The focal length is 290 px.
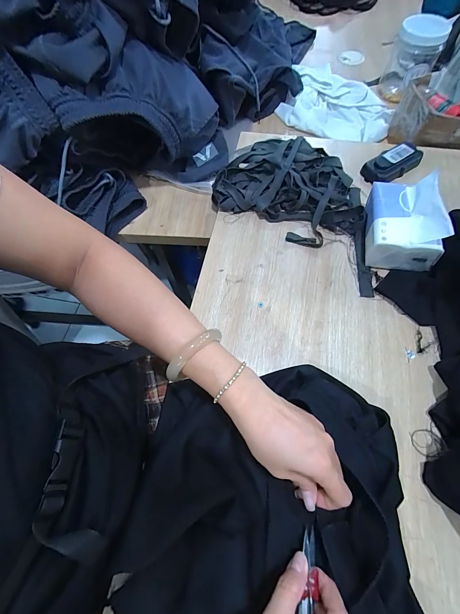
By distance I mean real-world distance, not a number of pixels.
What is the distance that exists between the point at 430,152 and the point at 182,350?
568 mm

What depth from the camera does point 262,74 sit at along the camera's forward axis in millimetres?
626

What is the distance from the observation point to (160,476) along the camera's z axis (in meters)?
0.30

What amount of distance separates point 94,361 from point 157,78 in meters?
0.43

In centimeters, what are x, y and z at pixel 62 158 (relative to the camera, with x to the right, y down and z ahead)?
(-26.6, -23.5, 46.0)

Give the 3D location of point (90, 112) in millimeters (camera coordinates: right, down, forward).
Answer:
(-202, -282, 420)

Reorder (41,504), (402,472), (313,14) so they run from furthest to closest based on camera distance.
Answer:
1. (313,14)
2. (402,472)
3. (41,504)

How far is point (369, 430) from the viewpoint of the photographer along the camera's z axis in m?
0.31

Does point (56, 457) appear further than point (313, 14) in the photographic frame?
No

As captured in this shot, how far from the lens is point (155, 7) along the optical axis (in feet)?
1.35

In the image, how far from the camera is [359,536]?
281 millimetres

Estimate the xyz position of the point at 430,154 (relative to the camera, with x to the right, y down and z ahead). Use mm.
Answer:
(357, -272, 518)

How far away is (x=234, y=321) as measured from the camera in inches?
16.20

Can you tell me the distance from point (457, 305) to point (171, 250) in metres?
0.67

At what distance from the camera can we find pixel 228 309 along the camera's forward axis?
1.371 ft

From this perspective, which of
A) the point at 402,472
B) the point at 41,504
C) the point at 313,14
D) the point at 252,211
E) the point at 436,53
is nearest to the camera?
the point at 41,504

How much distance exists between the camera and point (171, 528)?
0.918 feet

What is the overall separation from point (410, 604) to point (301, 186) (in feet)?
1.66

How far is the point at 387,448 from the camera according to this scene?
29.9 cm

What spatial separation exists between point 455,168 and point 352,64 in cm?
43.6

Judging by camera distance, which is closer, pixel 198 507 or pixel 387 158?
pixel 198 507

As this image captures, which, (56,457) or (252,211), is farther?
(252,211)

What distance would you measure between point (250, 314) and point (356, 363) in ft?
0.50
